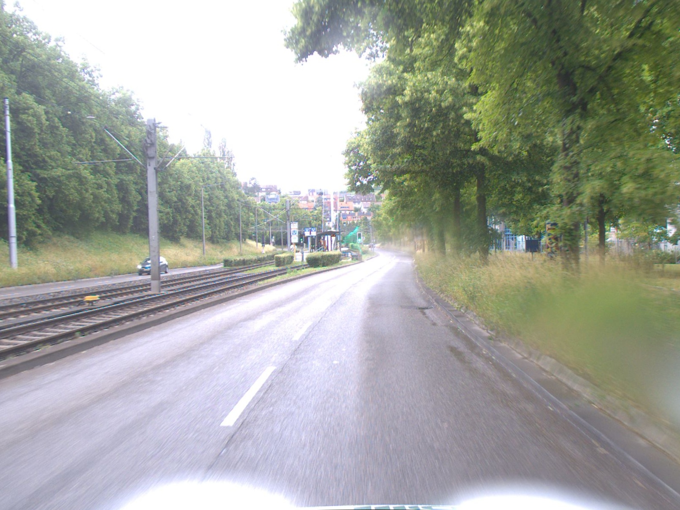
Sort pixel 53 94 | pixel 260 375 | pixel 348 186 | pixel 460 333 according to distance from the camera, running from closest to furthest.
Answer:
pixel 260 375 → pixel 460 333 → pixel 348 186 → pixel 53 94

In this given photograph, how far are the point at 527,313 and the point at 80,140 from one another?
5773cm

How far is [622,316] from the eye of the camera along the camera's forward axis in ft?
25.0

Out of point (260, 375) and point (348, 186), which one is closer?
point (260, 375)

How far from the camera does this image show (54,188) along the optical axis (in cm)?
5344

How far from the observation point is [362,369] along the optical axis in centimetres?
914

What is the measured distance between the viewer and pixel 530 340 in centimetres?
928

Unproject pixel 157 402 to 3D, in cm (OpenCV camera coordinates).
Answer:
(-188, 145, 718)

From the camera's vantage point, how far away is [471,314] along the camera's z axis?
15.3 meters

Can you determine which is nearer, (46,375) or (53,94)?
(46,375)

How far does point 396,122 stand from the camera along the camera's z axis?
19846 millimetres

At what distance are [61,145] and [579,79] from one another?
179 ft

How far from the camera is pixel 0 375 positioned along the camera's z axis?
332 inches

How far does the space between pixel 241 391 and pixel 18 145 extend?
1842 inches

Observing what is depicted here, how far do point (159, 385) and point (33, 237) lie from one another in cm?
4660

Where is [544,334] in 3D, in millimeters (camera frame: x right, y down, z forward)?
(2751, 1019, 9113)

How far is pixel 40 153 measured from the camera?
53987 millimetres

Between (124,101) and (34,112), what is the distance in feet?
92.1

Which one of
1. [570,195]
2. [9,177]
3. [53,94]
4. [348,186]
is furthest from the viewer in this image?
[53,94]

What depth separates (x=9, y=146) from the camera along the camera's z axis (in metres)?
42.5

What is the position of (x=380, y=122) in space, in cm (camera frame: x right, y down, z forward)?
(121, -377, 2047)

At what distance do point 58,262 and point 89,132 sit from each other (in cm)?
1689

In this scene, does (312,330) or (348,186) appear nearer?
(312,330)
